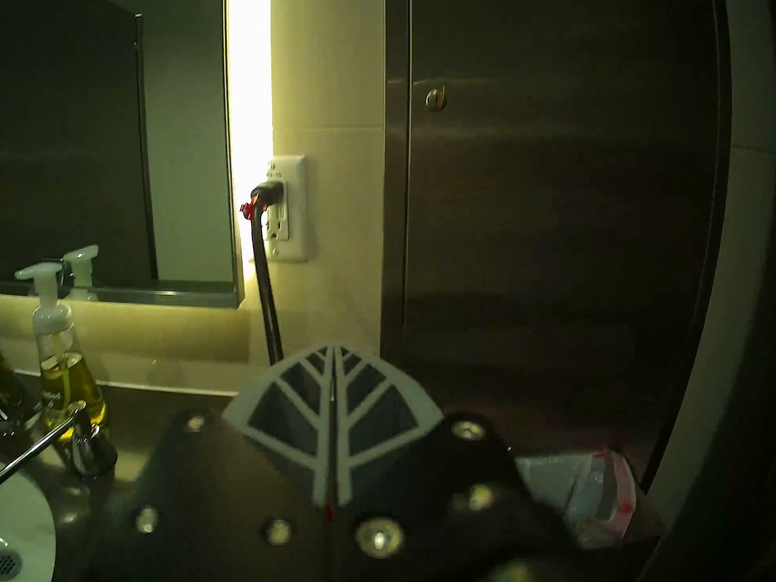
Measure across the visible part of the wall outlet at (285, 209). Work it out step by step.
True span ≈ 11.9 cm
Endpoints: (285, 156), (285, 260)
Apparent span = 260 - 156 = 104 px
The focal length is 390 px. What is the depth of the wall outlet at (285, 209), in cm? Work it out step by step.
Depth = focal length × true span / apparent span = 390 × 11.9 / 104 = 44.6 cm
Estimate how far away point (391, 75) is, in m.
0.397
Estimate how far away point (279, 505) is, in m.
0.058
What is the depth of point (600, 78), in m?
0.379
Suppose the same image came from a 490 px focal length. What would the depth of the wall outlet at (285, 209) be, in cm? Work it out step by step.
Depth = focal length × true span / apparent span = 490 × 11.9 / 104 = 56.1 cm
